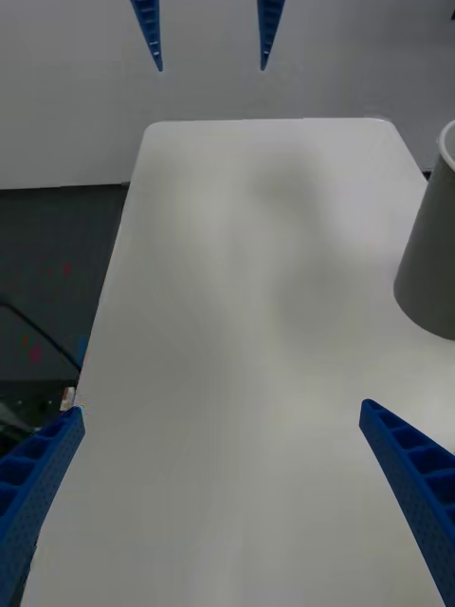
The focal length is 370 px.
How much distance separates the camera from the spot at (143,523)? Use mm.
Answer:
380 millimetres, roughly.
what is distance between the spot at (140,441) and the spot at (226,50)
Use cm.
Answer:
Around 167.0 centimetres, point to point.
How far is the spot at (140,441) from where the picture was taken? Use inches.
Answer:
Estimated at 17.1 inches.
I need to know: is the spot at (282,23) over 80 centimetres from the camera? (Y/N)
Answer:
Y
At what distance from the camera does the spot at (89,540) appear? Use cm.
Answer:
37.1 centimetres from the camera.
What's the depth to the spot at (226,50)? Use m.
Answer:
That's 1.552 metres.
